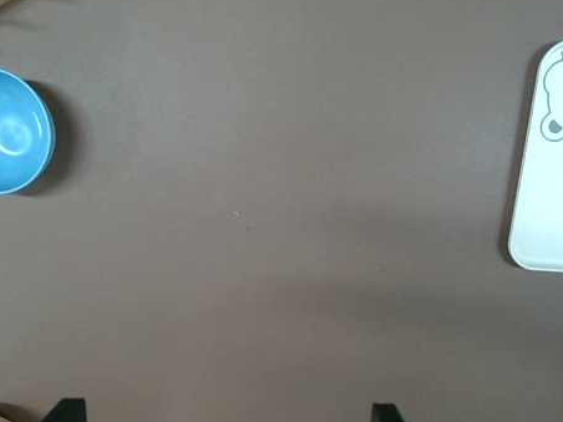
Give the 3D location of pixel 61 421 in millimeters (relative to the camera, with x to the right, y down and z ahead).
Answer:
(-61, 59, 127)

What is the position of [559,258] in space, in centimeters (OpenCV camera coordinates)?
(34.3, 5.9, 60.5)

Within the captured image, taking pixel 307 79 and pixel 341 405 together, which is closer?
pixel 307 79

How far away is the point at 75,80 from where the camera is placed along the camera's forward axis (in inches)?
22.23

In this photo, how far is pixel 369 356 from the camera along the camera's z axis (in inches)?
24.20

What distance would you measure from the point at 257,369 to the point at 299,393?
2.58 inches

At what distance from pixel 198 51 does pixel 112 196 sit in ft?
0.65

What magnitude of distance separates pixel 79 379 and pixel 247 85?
1.413ft

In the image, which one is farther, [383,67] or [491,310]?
[491,310]

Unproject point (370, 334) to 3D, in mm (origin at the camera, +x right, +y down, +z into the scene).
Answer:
(113, 158, 611)

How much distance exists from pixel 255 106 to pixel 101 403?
0.43 meters

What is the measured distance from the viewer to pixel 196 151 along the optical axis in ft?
1.90

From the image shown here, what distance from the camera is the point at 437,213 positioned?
596mm

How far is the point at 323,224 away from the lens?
0.59m

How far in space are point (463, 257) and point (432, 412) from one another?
0.695ft

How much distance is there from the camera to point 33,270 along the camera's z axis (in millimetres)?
588

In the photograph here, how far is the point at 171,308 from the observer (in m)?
0.60

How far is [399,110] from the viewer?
0.58 metres

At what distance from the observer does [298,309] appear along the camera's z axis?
0.60 meters

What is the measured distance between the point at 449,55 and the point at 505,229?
0.717ft
